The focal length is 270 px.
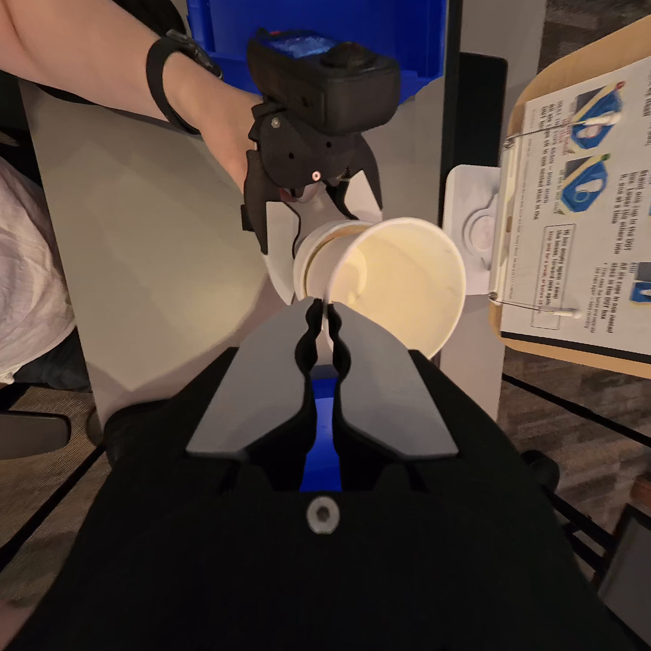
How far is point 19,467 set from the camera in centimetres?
102.9

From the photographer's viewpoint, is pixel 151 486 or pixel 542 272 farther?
pixel 542 272

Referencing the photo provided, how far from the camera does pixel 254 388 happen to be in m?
0.078

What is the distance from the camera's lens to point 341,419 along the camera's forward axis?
7.0cm

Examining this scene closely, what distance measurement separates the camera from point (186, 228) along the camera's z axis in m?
0.397

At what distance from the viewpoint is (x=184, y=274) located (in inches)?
16.10

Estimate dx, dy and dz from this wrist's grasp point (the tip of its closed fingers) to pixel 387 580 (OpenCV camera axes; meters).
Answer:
(0.010, 0.049, -0.101)

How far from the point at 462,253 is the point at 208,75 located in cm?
46.1

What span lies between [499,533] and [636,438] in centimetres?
116.6

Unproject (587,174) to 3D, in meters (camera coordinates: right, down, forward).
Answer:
(0.286, -0.165, 0.299)

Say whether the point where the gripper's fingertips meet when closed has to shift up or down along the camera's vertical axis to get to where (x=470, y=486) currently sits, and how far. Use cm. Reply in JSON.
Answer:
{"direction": "down", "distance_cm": 4.3}

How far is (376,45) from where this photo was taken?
40.4cm

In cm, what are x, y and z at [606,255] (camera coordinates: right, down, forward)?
(30.6, -7.7, 29.8)

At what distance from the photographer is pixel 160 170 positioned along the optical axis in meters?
0.375

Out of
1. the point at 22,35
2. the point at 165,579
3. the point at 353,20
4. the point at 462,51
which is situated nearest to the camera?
the point at 165,579

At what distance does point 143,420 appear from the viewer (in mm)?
420

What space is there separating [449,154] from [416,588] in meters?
0.577

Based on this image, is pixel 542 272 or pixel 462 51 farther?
pixel 462 51

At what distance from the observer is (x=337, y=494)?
0.051 meters

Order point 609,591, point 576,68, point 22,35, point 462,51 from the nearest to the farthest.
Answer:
point 22,35
point 576,68
point 462,51
point 609,591

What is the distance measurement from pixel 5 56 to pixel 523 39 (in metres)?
0.704

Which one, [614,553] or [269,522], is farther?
[614,553]

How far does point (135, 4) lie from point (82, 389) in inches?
24.45

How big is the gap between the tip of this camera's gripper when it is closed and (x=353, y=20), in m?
0.494

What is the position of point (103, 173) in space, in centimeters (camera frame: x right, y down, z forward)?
(-29.3, -20.0, 36.1)

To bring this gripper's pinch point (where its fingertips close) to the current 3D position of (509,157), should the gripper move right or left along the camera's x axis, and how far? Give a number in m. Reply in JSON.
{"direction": "right", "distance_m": 0.229}

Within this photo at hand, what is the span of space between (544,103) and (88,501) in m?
1.765
